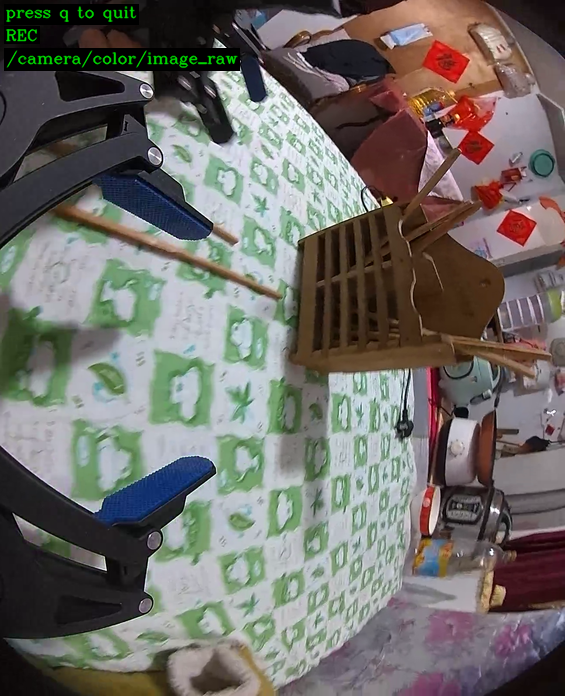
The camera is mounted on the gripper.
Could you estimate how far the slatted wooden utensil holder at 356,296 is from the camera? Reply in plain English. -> Approximately 22.0 centimetres.
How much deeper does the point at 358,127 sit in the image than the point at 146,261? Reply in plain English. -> The gap is 141.9 centimetres.
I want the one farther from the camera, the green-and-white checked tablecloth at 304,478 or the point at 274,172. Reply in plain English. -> The point at 274,172 lies farther out.
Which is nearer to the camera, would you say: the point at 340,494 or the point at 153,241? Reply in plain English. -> The point at 153,241.
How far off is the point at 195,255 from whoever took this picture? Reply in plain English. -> 17.5 centimetres, roughly.
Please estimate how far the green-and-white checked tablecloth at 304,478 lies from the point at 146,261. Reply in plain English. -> roughly 21.9 centimetres
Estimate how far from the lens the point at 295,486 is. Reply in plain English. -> I'd estimate 21.5 centimetres.
